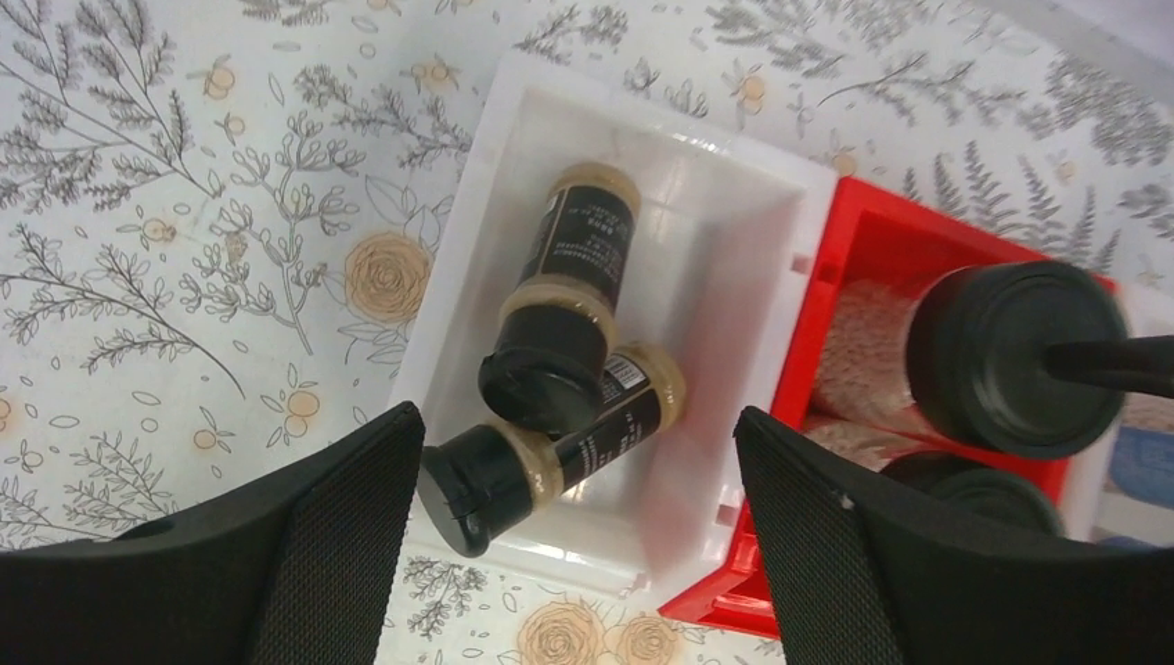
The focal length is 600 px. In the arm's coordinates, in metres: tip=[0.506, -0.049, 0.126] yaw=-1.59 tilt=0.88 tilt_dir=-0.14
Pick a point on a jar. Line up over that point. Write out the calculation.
Jar: at (540, 373)
Where the gripper would land: (565, 398)
Gap right in the picture ~ -0.008 m
Gap up in the picture ~ 0.008 m
Picture right, in the arm's axes = (cos(yaw), sin(yaw)) = (cos(-1.59), sin(-1.59)) = (-0.019, -1.000)
Picture up, in the arm's axes = (-sin(yaw), cos(yaw)) = (1.000, -0.019)
Move = gap right * picture right + gap up * picture up = -0.008 * (-0.019, -1.000) + 0.008 * (1.000, -0.019) = (0.008, 0.008) m
Target = tip + move = (0.506, -0.049) + (0.008, 0.008) = (0.514, -0.041) m
Length of the move = sqrt(0.008**2 + 0.008**2) = 0.011 m
Lined up before the move (within 0.02 m)? 0.011 < 0.02, so yes
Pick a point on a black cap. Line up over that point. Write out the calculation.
Black cap: at (1000, 311)
Where the gripper would land: (565, 398)
Gap right in the picture ~ 0.126 m
Gap up in the picture ~ 0.027 m
Picture right, in the arm's axes = (cos(yaw), sin(yaw)) = (cos(-1.59), sin(-1.59)) = (-0.019, -1.000)
Picture up, in the arm's axes = (-sin(yaw), cos(yaw)) = (1.000, -0.019)
Move = gap right * picture right + gap up * picture up = 0.126 * (-0.019, -1.000) + 0.027 * (1.000, -0.019) = (0.025, -0.127) m
Target = tip + move = (0.506, -0.049) + (0.025, -0.127) = (0.531, -0.176) m
Length of the move = sqrt(0.025**2 + (-0.127)**2) = 0.129 m
Lined up before the move (within 0.02 m)? 0.129 >= 0.02, so no
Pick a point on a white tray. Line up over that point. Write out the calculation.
White tray: at (633, 534)
Where the gripper would land: (565, 398)
Gap right in the picture ~ 0.038 m
Gap up in the picture ~ -0.067 m
Picture right, in the arm's axes = (cos(yaw), sin(yaw)) = (cos(-1.59), sin(-1.59)) = (-0.019, -1.000)
Picture up, in the arm's axes = (-sin(yaw), cos(yaw)) = (1.000, -0.019)
Move = gap right * picture right + gap up * picture up = 0.038 * (-0.019, -1.000) + (-0.067) * (1.000, -0.019) = (-0.068, -0.037) m
Target = tip + move = (0.506, -0.049) + (-0.068, -0.037) = (0.438, -0.086) m
Length of the move = sqrt((-0.068)**2 + (-0.037)**2) = 0.077 m
Lined up before the move (within 0.02 m)? 0.077 >= 0.02, so no
